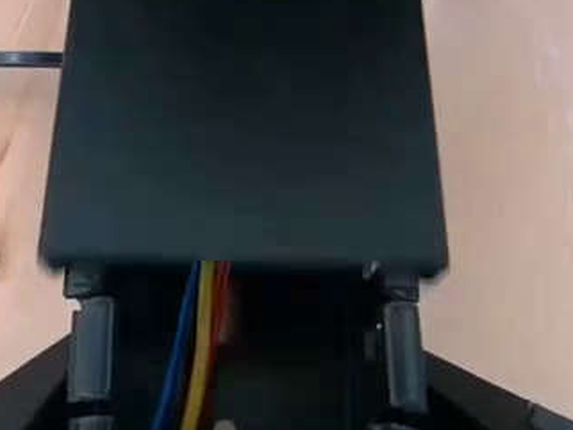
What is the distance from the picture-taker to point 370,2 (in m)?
0.091

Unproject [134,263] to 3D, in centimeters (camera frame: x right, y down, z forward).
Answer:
(-2.0, 0.6, 7.3)

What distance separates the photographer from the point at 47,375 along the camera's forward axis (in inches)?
2.99

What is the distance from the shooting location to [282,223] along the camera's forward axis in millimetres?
77

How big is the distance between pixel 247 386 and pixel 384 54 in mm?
53

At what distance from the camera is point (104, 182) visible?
0.075 meters

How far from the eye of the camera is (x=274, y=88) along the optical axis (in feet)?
0.275

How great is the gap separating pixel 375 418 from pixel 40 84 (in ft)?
0.332

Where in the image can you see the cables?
(200, 361)

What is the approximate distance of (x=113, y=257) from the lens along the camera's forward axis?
72mm

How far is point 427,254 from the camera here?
0.259 feet

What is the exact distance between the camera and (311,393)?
89mm

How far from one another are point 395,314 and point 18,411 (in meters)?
0.050

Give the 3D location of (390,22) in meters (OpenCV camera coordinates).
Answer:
(0.014, -0.028, 0.091)
